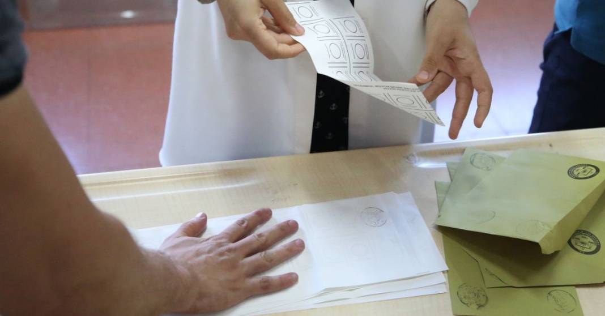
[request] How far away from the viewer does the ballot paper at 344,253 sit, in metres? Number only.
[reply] 1.122
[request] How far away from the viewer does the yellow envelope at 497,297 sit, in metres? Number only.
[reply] 1.075
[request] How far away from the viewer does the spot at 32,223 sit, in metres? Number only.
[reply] 0.785
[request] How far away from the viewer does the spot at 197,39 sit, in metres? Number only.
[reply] 1.290
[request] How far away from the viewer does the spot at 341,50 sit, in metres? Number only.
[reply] 1.178
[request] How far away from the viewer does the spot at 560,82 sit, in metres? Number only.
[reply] 1.596
